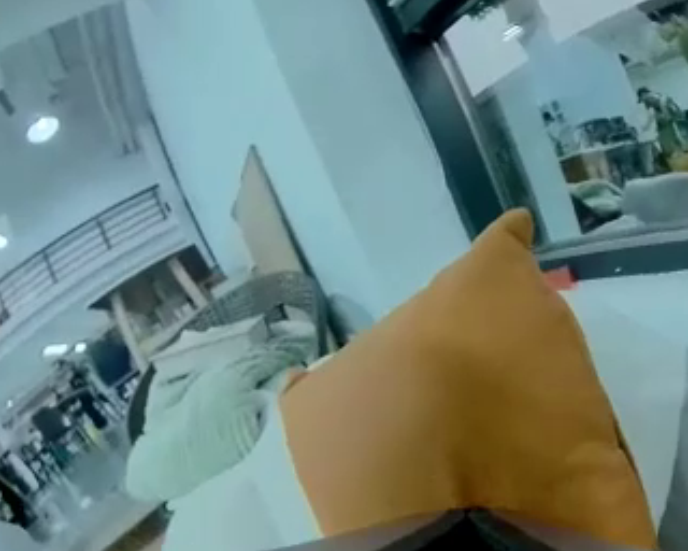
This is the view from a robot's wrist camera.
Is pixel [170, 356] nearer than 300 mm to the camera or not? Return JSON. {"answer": false}
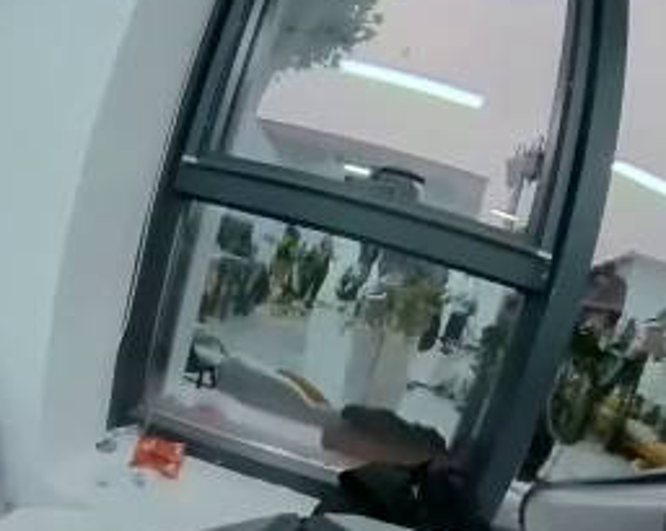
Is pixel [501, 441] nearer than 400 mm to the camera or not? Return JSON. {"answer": false}
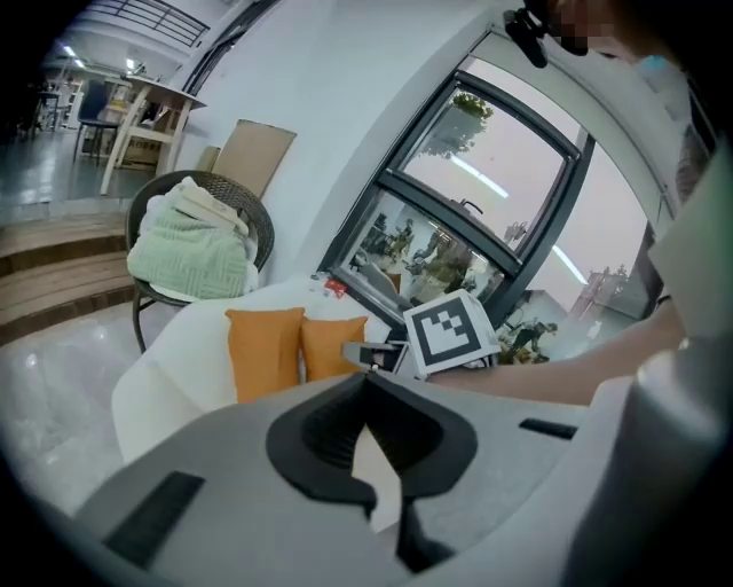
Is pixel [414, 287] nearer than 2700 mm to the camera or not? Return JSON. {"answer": true}
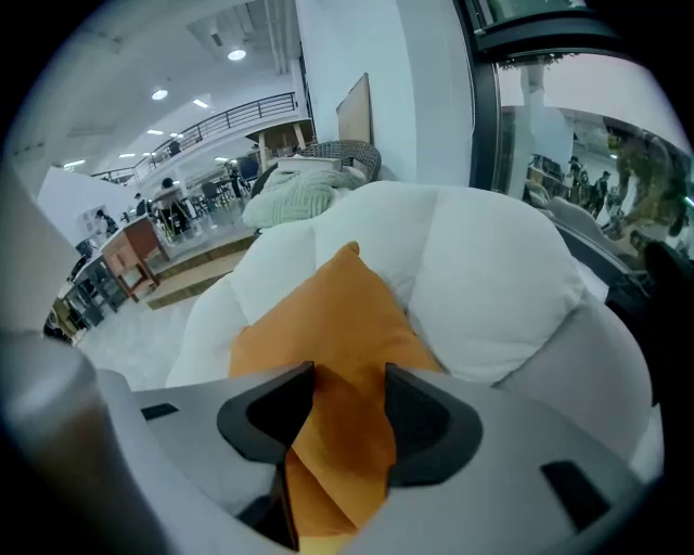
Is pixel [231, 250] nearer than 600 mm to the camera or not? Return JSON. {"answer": false}
